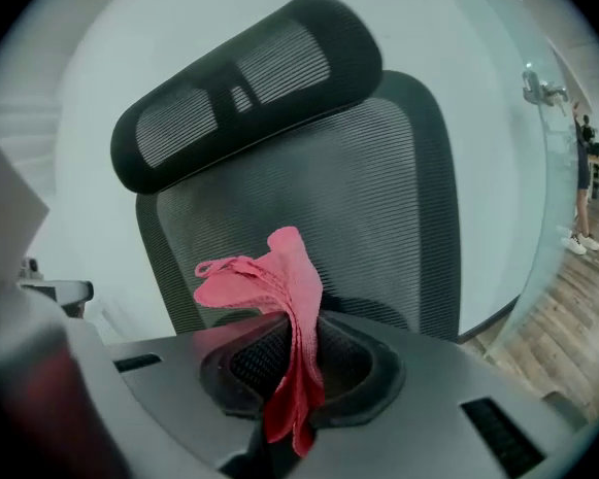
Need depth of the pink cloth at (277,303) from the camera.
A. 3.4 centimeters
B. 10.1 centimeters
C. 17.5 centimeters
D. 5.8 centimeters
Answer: B
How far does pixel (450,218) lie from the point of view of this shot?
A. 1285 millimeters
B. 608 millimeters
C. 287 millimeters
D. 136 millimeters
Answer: D
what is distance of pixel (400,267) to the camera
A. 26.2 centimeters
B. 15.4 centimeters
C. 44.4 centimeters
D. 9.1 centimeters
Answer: B
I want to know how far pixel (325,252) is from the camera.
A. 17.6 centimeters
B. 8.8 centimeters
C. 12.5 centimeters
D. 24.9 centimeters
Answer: A
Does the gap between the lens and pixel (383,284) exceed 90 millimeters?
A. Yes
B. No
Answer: A
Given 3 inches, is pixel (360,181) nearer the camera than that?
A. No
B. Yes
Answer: A
